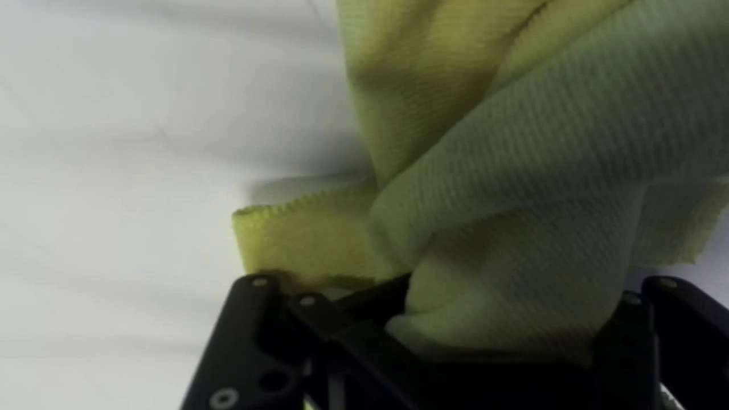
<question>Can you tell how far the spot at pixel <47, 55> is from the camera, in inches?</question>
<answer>approximately 5.1 inches</answer>
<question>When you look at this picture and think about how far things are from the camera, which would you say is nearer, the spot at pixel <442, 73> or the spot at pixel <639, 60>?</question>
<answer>the spot at pixel <639, 60></answer>
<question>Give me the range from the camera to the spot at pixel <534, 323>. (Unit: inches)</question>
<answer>approximately 3.8 inches</answer>
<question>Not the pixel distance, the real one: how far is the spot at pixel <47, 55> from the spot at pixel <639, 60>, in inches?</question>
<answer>approximately 6.3 inches</answer>
